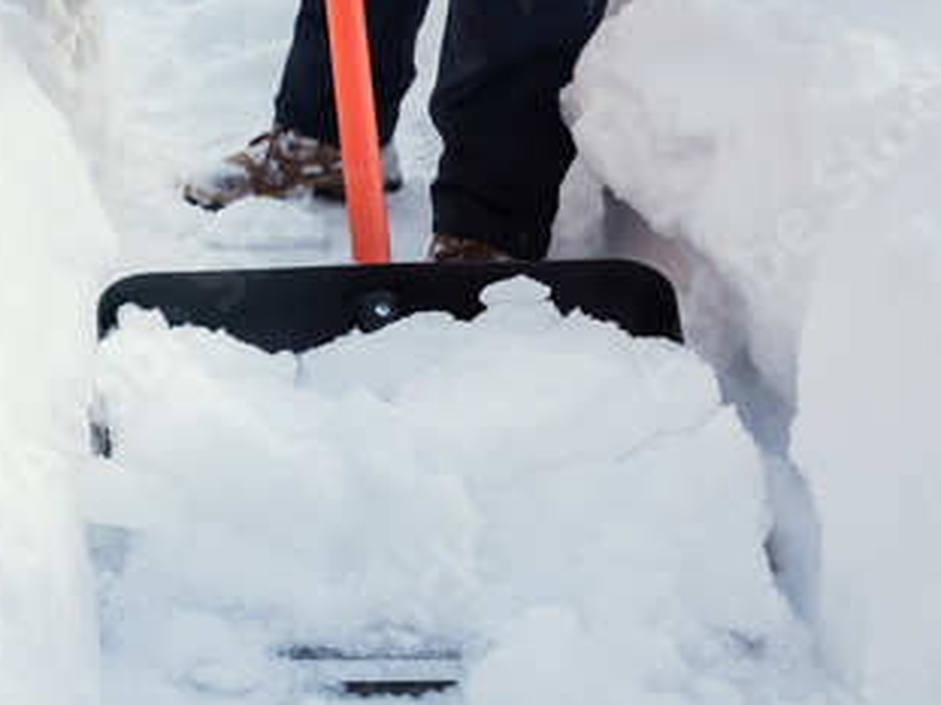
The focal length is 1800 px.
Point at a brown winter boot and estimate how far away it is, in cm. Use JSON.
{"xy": [279, 170], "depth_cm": 191.5}
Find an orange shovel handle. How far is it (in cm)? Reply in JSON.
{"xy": [355, 92], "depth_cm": 157.9}
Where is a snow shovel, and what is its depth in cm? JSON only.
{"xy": [373, 285], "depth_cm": 148.8}
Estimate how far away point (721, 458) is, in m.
1.25
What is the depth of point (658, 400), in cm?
129.8
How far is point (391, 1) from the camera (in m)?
1.90
